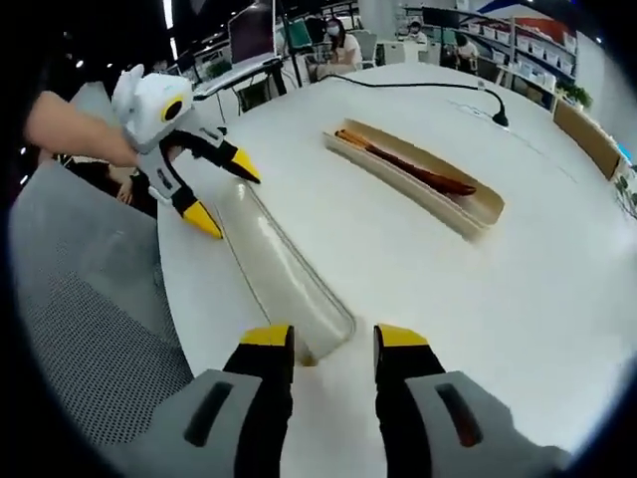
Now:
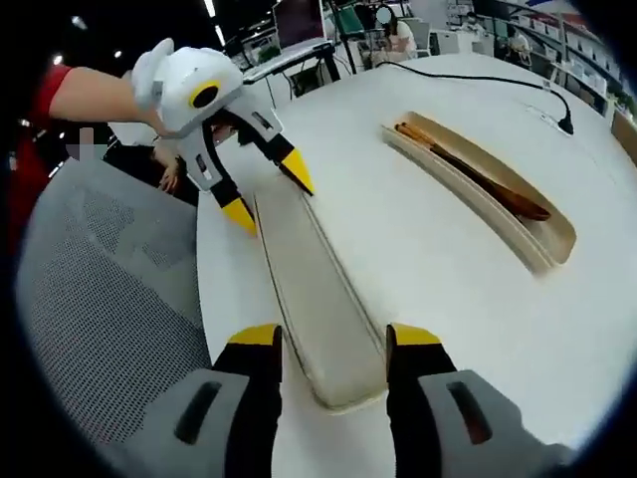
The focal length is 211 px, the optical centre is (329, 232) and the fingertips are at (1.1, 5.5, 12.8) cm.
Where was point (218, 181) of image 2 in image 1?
[178, 189]
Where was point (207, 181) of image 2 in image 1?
[168, 190]
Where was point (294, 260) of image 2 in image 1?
[256, 254]
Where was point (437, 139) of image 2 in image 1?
[373, 141]
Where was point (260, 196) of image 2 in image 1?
[217, 201]
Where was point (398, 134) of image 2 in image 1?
[338, 140]
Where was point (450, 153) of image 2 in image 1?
[384, 151]
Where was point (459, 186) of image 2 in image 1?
[393, 178]
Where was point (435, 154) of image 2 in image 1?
[371, 153]
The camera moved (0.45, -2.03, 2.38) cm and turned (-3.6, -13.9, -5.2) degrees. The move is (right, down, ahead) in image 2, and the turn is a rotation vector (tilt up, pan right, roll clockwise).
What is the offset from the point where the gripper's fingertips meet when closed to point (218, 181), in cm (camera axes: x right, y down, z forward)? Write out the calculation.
In image 1: (178, 189)
Lens distortion: too large to triangulate
Estimated depth ≈ 16.7 cm
Right of the camera ≈ -10.0 cm
Down from the camera ≈ -4.5 cm
Offset = (right, down, depth) − fingertips = (-10.0, -4.5, 16.7) − (1.1, 5.5, 12.8) = (-11.1, -10.0, 3.9) cm
Would the fingertips close on that exact spot? no
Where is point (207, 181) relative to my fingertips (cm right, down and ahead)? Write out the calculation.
In image 1: (168, 190)
Lens distortion: too large to triangulate
Estimated depth ≈ 16.4 cm
Right of the camera ≈ -11.1 cm
Down from the camera ≈ -4.6 cm
Offset = (right, down, depth) − fingertips = (-11.1, -4.6, 16.4) − (1.1, 5.5, 12.8) = (-12.2, -10.1, 3.6) cm
Would the fingertips close on that exact spot? no
